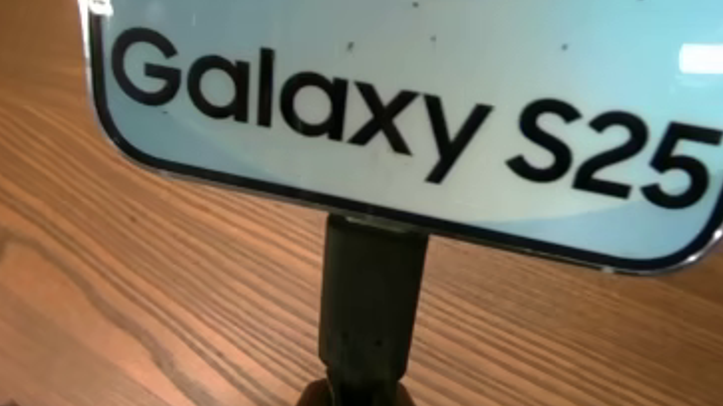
[INFO] depth to the surface at (471, 211): 65 millimetres
[INFO] camera depth of the surface at (353, 263): 82 millimetres
[INFO] the surface at (666, 363) or the surface at (74, 311) farther away: the surface at (74, 311)
[INFO] viewer distance to the surface at (122, 311): 466 millimetres
[INFO] the surface at (216, 182) depth value: 71 millimetres
[INFO] the surface at (58, 18) depth: 543 millimetres
